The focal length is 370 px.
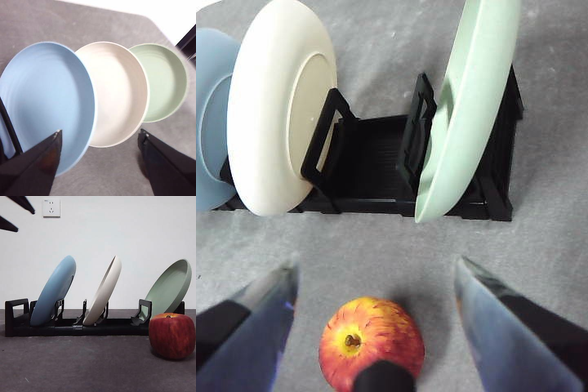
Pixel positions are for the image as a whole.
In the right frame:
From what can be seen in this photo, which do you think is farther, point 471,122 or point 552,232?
point 552,232

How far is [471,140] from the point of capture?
0.20 m

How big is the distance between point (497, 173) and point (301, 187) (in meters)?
0.18

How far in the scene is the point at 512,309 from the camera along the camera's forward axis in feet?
0.31

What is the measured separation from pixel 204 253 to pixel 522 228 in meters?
0.38

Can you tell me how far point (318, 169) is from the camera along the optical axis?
380 millimetres

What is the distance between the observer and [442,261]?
0.32m

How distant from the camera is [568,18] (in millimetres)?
382

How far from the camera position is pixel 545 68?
0.37m

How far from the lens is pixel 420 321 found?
0.31 m

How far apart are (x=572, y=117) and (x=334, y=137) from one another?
0.24 m

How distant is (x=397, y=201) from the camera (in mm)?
343

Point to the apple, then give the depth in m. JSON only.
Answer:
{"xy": [370, 344], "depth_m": 0.247}

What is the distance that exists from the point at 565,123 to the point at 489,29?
0.600ft

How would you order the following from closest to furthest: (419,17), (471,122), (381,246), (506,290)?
(506,290), (471,122), (381,246), (419,17)

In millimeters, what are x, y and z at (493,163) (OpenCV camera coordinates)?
(72, -23, 263)

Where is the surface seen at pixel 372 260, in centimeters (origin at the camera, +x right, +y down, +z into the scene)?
(-1.8, 6.2, 35.3)

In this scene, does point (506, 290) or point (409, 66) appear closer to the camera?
point (506, 290)
